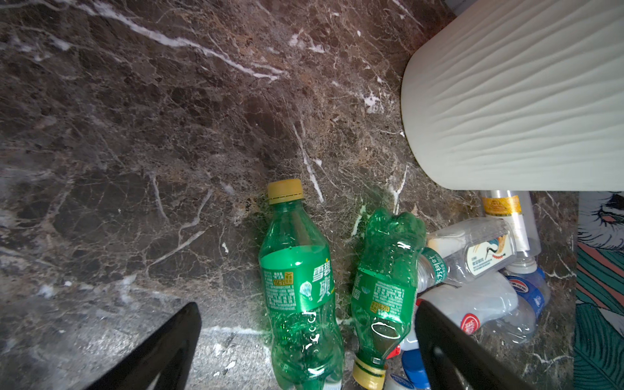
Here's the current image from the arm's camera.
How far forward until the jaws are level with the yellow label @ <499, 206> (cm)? 23.2 centimeters forward.
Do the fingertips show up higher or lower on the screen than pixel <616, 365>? In the picture, the fingertips appear higher than pixel <616, 365>.
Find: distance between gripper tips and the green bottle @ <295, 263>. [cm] About 7.1 centimeters from the green bottle @ <295, 263>.
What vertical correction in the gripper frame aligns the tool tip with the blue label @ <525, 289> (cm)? Shift 19.1 centimeters down.
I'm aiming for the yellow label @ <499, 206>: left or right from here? The yellow label @ <499, 206>? right.
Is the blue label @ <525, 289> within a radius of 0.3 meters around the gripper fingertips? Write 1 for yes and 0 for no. 0
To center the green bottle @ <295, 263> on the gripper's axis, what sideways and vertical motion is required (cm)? Shift 0.6 centimeters left and 3.3 centimeters down.
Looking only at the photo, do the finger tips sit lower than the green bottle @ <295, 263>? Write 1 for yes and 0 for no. 1.
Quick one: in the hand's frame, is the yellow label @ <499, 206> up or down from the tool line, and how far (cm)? It's 9.2 centimeters down in the gripper's frame.
